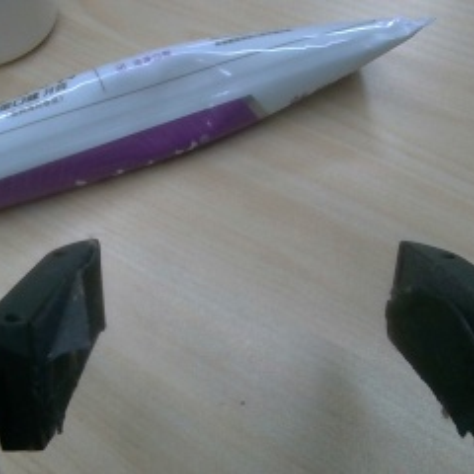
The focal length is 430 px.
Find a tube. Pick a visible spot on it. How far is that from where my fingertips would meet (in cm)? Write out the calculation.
Where the fingertips would meet: at (240, 261), depth ~ 11.2 cm
Tube: at (127, 113), depth ~ 14.5 cm
Ahead = object depth - fingertip depth = 14.5 - 11.2 = 3.3 cm
Right of the fingertips ~ -3.6 cm
Down from the fingertips ~ -4.8 cm
Distance = sqrt(ahead**2 + right**2 + down**2) = sqrt(3.3**2 + (-3.6)**2 + (-4.8)**2) = 6.8 cm
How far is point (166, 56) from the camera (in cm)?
14.7
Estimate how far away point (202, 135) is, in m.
0.155
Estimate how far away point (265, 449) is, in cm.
11.4
